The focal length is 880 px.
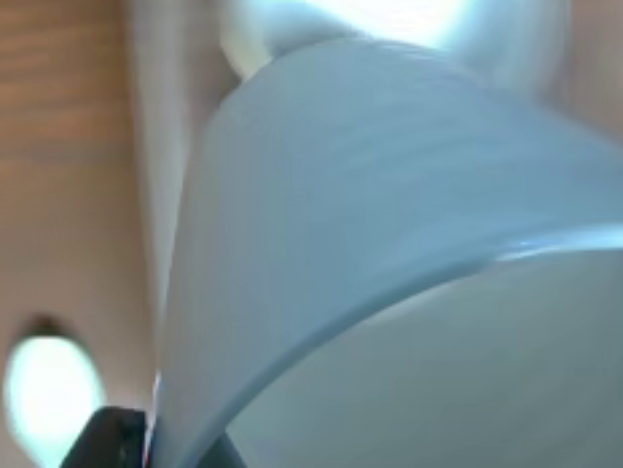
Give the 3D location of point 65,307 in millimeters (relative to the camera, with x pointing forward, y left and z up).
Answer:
(366, 105, -32)

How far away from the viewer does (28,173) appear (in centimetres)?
36.1

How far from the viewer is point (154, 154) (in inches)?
14.76

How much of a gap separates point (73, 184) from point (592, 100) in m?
0.24

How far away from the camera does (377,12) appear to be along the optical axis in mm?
348

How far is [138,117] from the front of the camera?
14.69 inches

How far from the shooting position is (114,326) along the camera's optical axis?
371 millimetres

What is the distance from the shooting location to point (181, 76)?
37.7 cm

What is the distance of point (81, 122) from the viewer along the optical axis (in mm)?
367

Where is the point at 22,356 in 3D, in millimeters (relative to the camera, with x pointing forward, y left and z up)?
(357, 121, -52)

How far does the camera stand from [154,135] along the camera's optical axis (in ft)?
1.23

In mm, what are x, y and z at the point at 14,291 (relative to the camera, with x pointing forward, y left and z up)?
(361, 126, -25)

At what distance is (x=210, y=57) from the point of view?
380 millimetres
